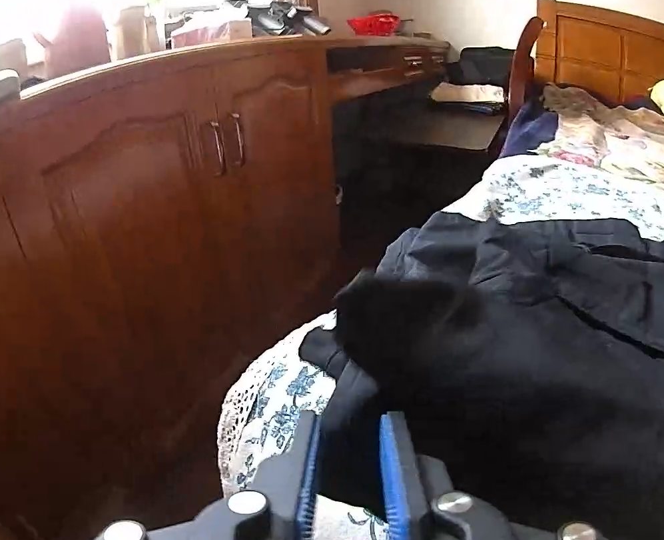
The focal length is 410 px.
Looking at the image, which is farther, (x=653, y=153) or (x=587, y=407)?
(x=653, y=153)

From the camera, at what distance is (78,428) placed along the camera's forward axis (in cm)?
48.9

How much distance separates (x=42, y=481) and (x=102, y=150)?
0.48 metres

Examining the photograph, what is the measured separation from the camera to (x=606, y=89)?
4.621 feet

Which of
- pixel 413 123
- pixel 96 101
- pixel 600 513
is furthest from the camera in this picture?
pixel 413 123

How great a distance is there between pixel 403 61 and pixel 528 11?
0.83 meters

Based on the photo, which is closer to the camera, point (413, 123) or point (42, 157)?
point (42, 157)

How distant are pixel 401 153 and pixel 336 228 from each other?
36.0 cm

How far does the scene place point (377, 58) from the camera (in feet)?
4.09

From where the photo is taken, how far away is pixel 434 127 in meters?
1.26

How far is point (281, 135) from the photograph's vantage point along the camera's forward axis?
809mm

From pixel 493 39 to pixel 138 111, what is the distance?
71.63 inches

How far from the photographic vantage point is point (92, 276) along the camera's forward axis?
1.624ft

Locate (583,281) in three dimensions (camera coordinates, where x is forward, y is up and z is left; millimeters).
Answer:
(224, -3, -158)

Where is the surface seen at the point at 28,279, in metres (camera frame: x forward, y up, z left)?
(0.407, 0.002, 0.378)

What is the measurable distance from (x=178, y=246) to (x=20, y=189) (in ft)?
0.94

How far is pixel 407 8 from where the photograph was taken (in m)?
1.78

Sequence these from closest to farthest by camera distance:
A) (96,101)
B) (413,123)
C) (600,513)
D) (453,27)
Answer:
(600,513), (96,101), (413,123), (453,27)

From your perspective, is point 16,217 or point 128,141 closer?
point 16,217

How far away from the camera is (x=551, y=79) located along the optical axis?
5.017 feet

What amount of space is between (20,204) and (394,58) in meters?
1.30

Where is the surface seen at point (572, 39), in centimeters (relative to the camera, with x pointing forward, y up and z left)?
(141.7, 109.6, -106.0)

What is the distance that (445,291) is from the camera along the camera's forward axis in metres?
0.14
